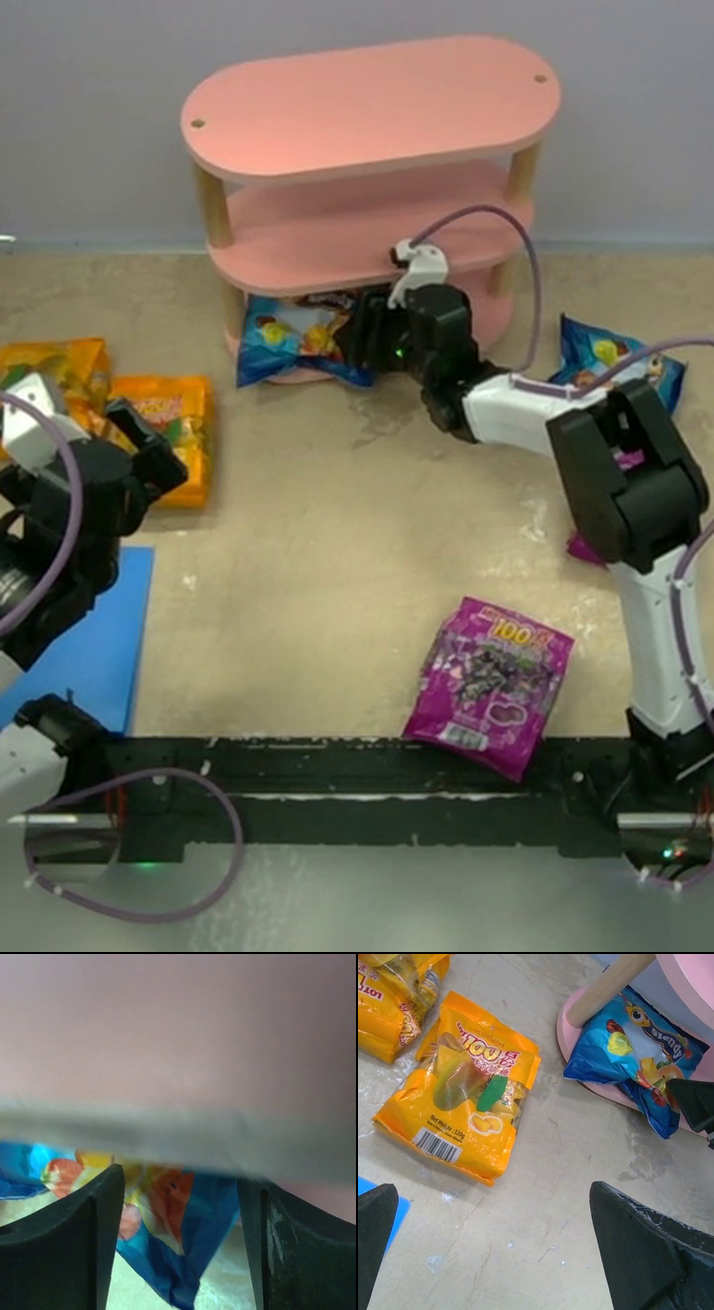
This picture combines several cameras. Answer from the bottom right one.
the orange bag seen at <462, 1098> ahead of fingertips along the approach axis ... 14.8 centimeters
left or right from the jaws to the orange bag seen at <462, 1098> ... left
